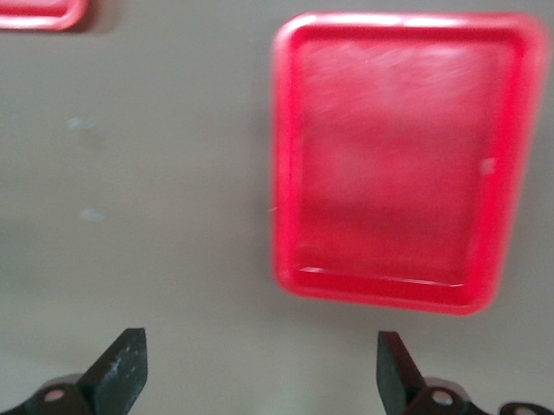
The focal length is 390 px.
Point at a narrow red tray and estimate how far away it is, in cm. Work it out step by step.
Position in the image: (405, 116)
Edge pixels: (410, 13), (410, 307)
Span in pixels = 307 - 13 = 294 px
Actual span ≈ 33.4 cm
Depth = focal length * actual span / span in pixels = 390 * 33.4 / 294 = 44.3 cm
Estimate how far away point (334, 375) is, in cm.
57.5
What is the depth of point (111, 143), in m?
0.524
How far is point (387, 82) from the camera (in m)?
0.432
